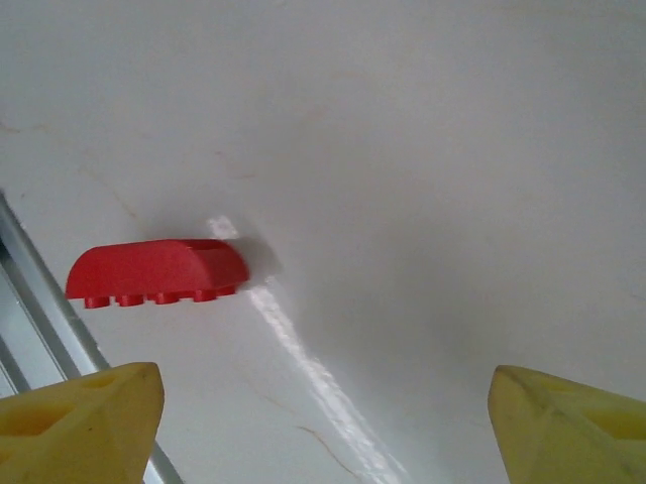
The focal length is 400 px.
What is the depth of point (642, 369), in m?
0.133
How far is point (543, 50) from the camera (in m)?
0.139
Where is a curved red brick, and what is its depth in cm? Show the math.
Pixel: (158, 270)
Edges: (67, 278), (248, 266)
Apparent size = sqrt((248 - 67)^2 + (278 - 266)^2) = 181 px
Actual size: about 6.9 cm
Distance from the camera = focal length * actual size / apparent size = 400 * 6.9 / 181 = 15.2 cm
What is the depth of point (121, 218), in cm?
18.0
